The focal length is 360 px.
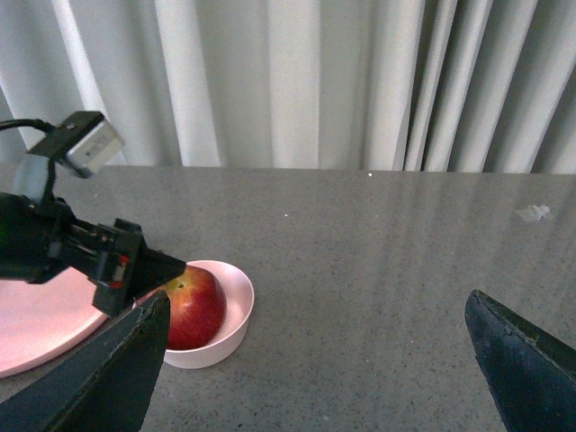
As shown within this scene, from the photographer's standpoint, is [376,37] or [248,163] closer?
[376,37]

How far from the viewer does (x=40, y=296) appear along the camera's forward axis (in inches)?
16.58

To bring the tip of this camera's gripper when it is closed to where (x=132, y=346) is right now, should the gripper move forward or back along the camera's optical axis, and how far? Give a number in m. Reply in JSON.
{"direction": "back", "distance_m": 0.021}

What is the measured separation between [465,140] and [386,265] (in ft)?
1.112

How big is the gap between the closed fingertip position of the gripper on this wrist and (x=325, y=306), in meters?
0.323

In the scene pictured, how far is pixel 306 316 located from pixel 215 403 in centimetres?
13.2

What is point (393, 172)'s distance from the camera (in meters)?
0.714

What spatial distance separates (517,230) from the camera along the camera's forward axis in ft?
1.765

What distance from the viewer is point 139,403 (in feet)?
0.276

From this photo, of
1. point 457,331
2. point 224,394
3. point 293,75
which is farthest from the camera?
point 293,75

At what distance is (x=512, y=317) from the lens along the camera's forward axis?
86mm

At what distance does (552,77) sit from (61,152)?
693 millimetres

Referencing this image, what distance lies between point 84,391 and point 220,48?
646 millimetres

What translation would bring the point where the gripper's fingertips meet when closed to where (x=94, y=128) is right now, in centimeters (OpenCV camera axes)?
(-14.6, -8.8, 15.3)

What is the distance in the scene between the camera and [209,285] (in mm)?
349

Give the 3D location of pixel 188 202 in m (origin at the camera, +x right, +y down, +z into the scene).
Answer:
(-0.170, -0.031, 0.612)

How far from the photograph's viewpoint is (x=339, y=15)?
0.559 m

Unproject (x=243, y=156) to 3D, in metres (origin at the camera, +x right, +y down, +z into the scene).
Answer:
(-0.092, -0.132, 0.738)

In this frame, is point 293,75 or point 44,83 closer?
point 293,75

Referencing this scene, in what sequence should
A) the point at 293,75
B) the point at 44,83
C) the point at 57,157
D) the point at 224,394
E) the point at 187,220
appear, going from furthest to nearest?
the point at 44,83
the point at 293,75
the point at 187,220
the point at 224,394
the point at 57,157

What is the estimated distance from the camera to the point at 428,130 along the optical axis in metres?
0.657

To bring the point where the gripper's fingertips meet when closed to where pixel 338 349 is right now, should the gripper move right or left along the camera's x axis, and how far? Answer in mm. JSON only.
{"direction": "right", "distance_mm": 43}

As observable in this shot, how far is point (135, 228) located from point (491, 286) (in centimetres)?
41.1

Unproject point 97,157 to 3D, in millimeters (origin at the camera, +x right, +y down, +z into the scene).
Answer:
(-139, -46, 260)

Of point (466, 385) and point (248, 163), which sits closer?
point (466, 385)

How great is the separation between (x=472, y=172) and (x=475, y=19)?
0.915ft

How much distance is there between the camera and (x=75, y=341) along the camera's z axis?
13.87 inches
